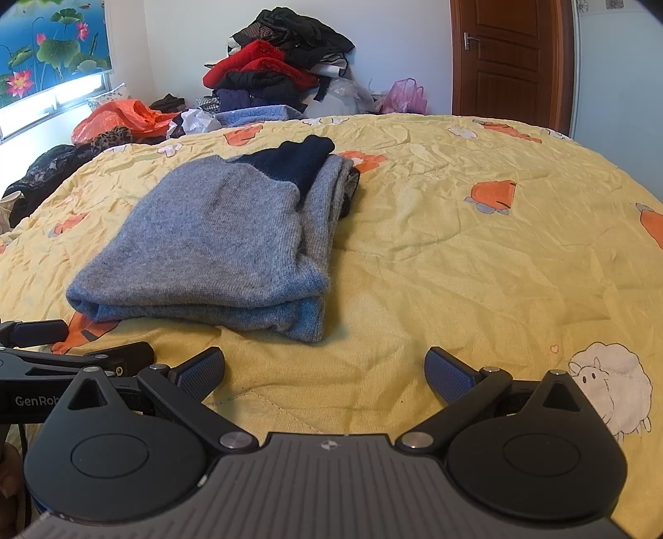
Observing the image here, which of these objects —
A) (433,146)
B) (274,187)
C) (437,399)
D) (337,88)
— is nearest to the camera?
(437,399)

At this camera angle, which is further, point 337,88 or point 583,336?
point 337,88

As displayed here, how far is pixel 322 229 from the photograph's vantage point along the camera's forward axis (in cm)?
19.6

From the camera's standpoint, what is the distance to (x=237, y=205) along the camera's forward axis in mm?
244

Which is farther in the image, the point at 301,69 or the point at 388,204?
the point at 301,69

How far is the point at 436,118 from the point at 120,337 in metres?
0.729

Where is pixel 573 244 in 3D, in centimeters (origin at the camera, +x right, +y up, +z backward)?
(21.5, 3.0, -20.5)

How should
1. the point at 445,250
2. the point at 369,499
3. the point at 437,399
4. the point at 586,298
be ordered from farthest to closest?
the point at 445,250 → the point at 586,298 → the point at 437,399 → the point at 369,499

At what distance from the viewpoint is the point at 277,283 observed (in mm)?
156

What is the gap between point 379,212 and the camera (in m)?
0.267

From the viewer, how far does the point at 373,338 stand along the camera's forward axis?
161mm

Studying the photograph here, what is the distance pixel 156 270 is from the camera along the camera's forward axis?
0.629ft

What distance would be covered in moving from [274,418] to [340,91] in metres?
1.971

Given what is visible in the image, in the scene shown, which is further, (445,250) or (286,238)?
(445,250)

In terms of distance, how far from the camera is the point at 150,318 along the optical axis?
187 millimetres

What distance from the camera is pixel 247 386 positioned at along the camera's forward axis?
141mm

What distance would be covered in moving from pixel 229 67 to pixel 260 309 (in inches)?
75.57

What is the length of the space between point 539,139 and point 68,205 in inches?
38.31

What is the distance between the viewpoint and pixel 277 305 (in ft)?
0.527

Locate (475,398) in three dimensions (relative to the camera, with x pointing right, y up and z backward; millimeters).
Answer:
(39, -32, -71)

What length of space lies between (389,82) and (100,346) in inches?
95.79

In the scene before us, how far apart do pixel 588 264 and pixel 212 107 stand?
1.891 meters

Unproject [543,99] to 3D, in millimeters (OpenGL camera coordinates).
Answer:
(1691, 1399, -1667)
